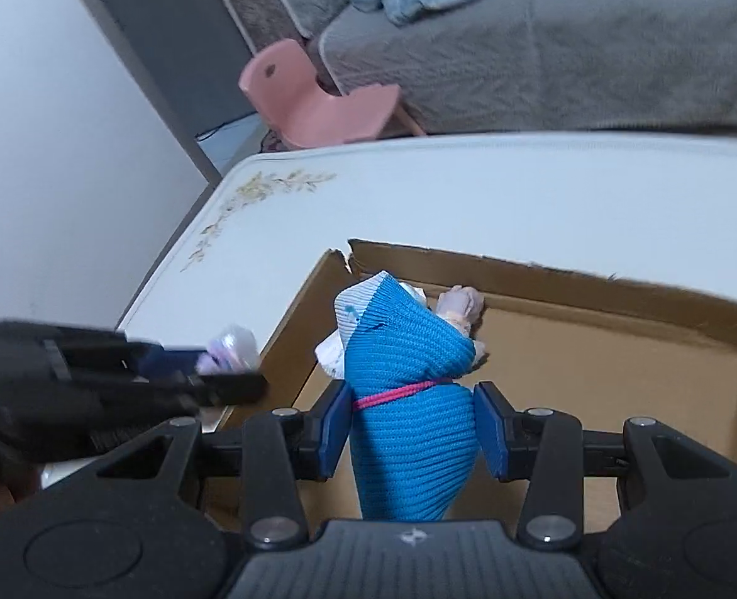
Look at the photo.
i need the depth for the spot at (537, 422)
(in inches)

Roughly 3.6 inches.

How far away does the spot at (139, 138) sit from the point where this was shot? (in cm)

Roughly 99.2 centimetres.

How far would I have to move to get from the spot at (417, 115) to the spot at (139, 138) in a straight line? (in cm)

Roughly 69.7 centimetres.

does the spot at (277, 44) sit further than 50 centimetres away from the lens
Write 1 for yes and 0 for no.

1

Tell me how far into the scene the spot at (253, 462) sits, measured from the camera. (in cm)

Roughly 7.6 centimetres.

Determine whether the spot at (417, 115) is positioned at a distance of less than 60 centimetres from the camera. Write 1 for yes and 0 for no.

0

